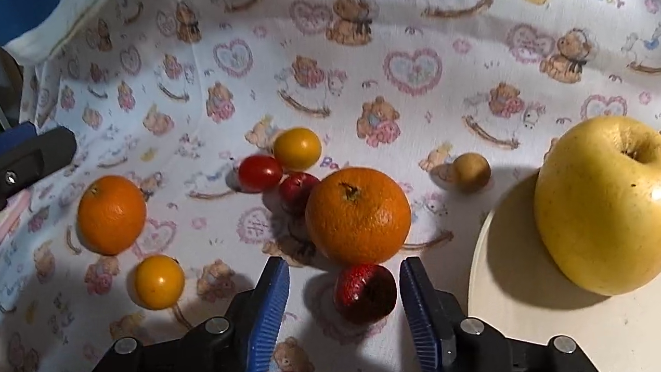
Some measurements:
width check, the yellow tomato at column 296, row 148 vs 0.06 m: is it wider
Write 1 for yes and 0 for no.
0

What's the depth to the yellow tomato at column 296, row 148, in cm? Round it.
around 19 cm

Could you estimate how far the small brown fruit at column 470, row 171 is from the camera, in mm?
around 172 mm

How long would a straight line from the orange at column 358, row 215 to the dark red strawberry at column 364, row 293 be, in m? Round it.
around 0.03 m

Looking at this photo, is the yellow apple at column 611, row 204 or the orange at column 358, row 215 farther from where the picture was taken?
the orange

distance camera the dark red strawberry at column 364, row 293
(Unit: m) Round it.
around 0.12 m

